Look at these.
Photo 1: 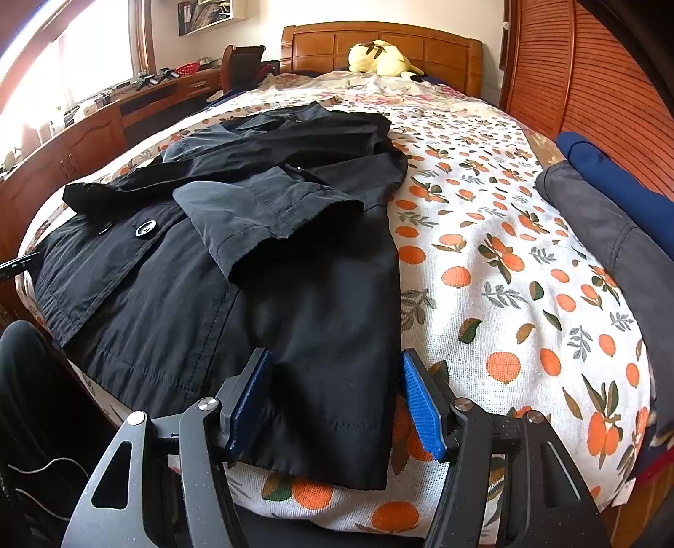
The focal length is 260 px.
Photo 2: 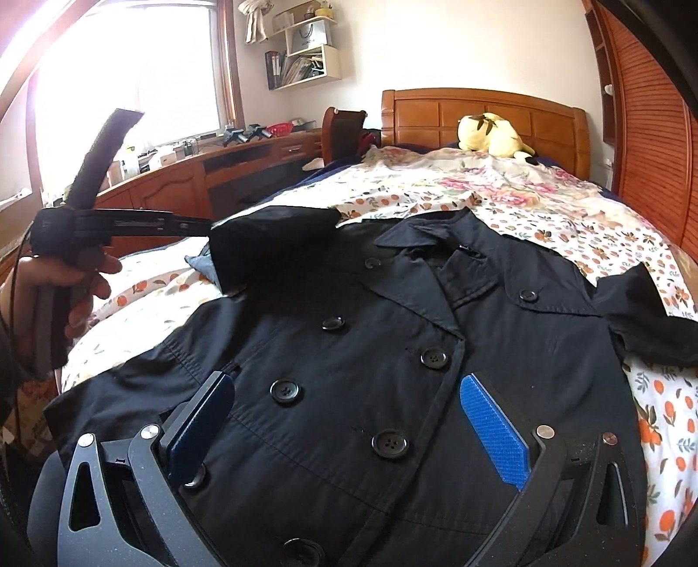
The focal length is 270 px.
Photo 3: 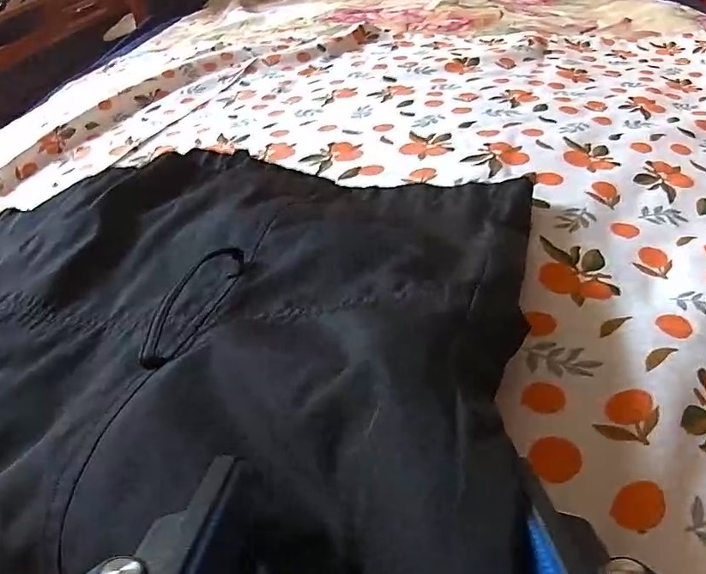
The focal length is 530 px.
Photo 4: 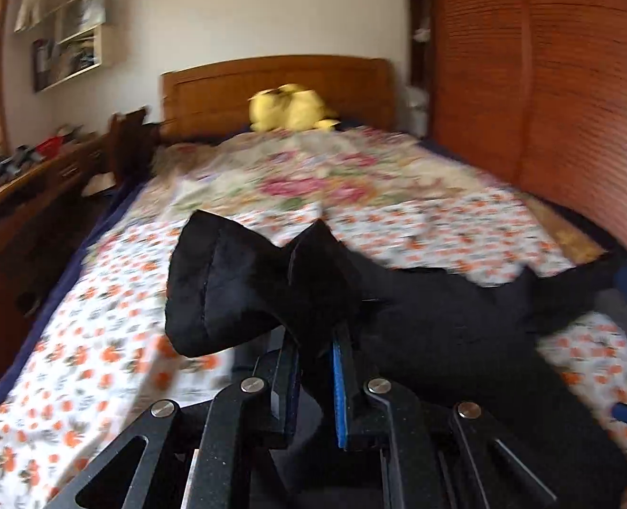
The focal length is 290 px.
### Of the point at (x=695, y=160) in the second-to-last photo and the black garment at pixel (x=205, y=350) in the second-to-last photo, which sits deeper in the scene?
the point at (x=695, y=160) in the second-to-last photo

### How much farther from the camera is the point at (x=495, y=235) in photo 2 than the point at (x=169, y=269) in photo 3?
11.4 cm

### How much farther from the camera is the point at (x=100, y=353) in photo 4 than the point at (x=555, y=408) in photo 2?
20.8 cm

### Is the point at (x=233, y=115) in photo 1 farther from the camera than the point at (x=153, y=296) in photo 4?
yes

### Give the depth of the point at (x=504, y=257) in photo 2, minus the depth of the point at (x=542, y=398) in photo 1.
23.6 cm

